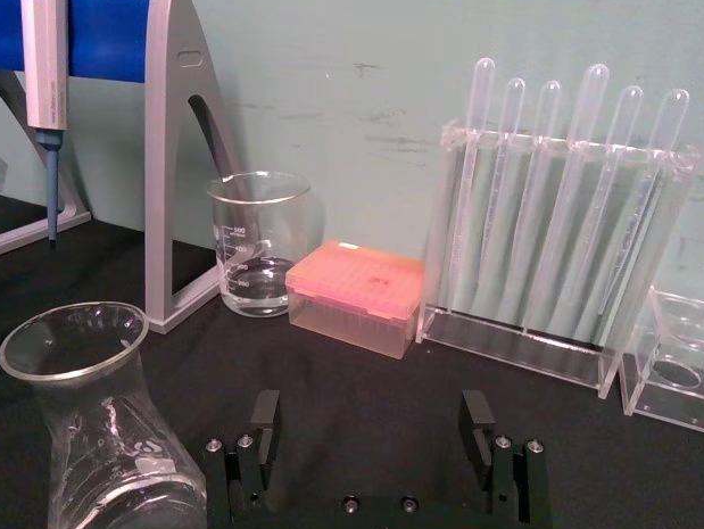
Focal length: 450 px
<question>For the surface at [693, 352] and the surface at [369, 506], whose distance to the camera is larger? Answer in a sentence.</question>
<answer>Of the surface at [693, 352] and the surface at [369, 506], the one farther from the camera is the surface at [693, 352].</answer>
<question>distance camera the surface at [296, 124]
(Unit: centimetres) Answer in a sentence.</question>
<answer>The range from the camera to the surface at [296, 124] is 43.1 cm.</answer>
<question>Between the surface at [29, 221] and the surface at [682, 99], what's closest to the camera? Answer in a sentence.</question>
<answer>From the camera's viewpoint, the closer of the surface at [29, 221] and the surface at [682, 99] is the surface at [682, 99].</answer>
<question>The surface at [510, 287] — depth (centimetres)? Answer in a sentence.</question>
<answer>The z-distance from the camera to the surface at [510, 287] is 40.6 cm.</answer>
